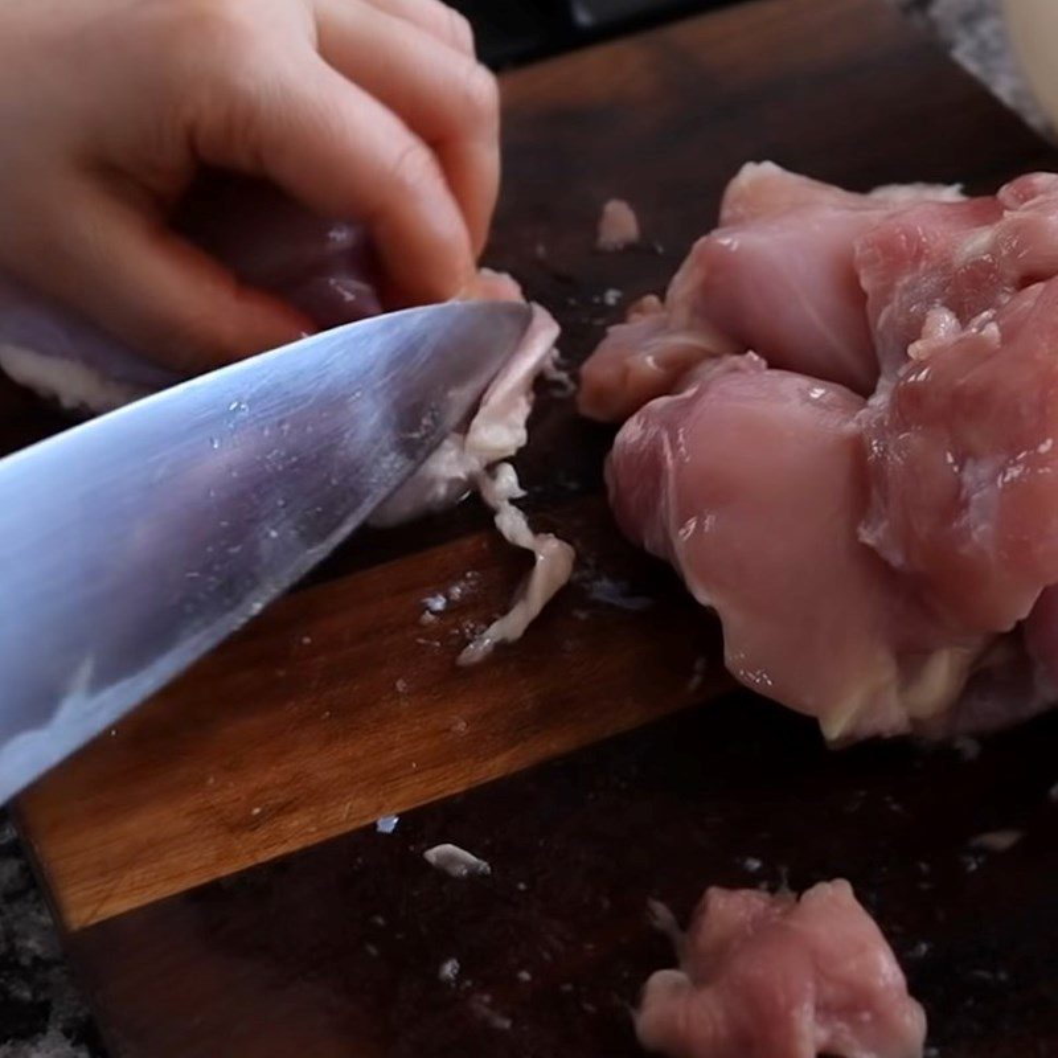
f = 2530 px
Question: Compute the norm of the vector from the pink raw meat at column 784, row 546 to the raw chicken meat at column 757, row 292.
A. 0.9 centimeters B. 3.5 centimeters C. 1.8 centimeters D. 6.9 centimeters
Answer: D.

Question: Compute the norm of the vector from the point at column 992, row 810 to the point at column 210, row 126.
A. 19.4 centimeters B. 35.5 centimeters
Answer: A.

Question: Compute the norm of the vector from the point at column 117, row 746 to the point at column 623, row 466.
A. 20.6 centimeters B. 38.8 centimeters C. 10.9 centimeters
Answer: C.

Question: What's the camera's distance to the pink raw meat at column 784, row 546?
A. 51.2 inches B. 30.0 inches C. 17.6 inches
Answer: C.

